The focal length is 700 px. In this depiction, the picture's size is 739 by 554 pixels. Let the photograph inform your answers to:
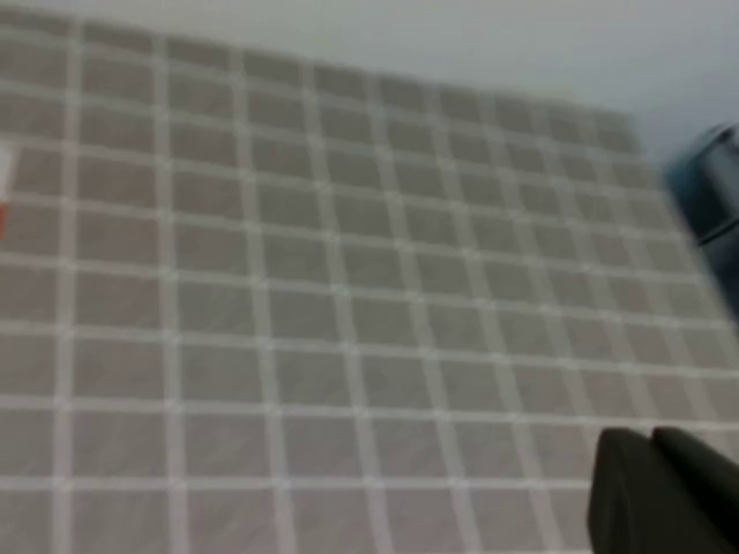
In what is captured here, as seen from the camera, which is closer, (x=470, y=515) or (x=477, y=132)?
(x=470, y=515)

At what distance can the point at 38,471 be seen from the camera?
310 mm

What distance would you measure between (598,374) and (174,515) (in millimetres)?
288

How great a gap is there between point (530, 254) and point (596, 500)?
0.403 m

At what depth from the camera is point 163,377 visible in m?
0.352

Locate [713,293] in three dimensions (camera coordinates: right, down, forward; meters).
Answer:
(0.277, 0.001, 0.566)

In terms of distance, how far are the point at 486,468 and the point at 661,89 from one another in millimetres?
402

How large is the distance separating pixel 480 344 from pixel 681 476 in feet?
1.143

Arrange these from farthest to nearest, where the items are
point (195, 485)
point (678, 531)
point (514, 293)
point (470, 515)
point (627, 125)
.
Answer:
point (627, 125)
point (514, 293)
point (470, 515)
point (195, 485)
point (678, 531)

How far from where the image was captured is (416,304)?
1.444 ft

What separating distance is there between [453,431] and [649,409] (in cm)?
15.6

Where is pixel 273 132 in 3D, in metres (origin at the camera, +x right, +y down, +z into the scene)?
(-0.063, -0.107, 0.468)

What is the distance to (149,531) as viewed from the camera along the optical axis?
31.5 centimetres

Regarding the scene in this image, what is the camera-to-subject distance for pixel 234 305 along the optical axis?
38.9 cm

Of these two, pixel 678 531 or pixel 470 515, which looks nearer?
pixel 678 531

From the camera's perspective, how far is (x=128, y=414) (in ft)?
1.105

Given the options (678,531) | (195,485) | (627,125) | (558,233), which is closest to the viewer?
(678,531)

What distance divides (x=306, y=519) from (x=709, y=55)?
50.5cm

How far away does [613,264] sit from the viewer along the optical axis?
535 mm

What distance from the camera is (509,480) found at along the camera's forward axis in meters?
0.402

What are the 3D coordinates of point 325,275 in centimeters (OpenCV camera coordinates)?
(-2.6, -1.1, 42.4)

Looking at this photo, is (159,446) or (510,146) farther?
(510,146)

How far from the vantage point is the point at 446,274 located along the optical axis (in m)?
0.464
